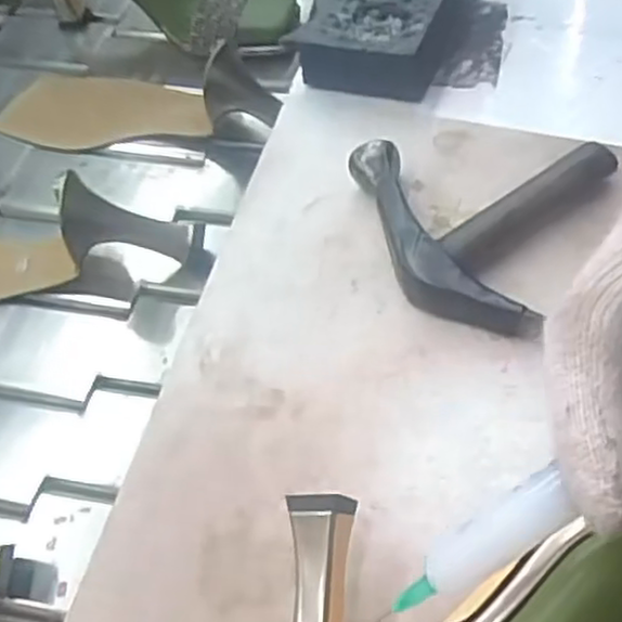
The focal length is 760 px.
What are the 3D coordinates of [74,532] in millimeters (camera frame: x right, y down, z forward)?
(-116, 113, 403)

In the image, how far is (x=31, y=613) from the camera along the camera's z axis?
0.384 metres

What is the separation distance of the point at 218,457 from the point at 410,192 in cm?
17.9

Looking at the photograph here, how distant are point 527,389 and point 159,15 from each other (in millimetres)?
429

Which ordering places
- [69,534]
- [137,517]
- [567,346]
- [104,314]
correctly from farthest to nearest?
[104,314] → [69,534] → [137,517] → [567,346]

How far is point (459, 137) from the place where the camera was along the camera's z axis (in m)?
0.442

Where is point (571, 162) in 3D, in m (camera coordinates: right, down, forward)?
(0.138, -0.078, 0.388)

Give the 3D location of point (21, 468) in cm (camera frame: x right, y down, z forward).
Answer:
(-15.2, 8.6, 43.8)

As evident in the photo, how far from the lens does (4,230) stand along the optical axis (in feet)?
1.783

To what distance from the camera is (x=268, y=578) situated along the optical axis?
1.025 ft

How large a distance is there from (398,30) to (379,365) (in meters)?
0.216

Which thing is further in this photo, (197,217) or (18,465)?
(197,217)

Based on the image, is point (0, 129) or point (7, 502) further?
point (0, 129)

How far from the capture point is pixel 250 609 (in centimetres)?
30.7

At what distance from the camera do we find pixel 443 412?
1.115 ft

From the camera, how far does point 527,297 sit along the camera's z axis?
0.368m

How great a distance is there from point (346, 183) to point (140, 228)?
0.426 feet

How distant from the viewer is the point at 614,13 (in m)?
0.482

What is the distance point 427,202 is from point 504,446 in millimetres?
153

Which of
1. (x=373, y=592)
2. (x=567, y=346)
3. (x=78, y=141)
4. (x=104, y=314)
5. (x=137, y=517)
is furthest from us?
(x=78, y=141)

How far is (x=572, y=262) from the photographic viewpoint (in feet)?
1.236

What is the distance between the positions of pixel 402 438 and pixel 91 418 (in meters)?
0.196
